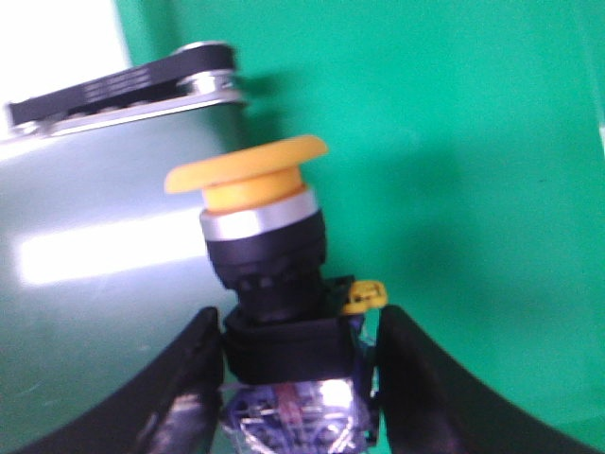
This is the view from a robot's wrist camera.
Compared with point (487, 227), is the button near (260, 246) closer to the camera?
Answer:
Yes
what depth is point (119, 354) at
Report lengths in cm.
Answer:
Close to 20.6 centimetres.
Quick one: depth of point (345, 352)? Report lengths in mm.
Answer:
90 millimetres from the camera.
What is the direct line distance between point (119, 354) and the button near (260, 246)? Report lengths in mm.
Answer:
They're about 141 millimetres apart.
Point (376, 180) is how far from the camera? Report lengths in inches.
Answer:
The camera is 10.8 inches from point (376, 180).
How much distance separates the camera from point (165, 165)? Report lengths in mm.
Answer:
It's roughly 204 millimetres from the lens.
